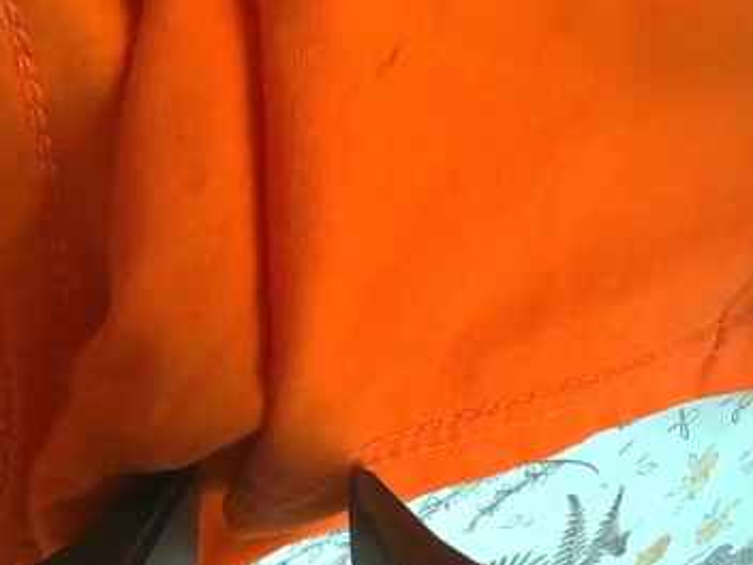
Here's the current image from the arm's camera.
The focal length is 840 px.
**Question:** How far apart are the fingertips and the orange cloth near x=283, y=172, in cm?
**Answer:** 6.5 centimetres

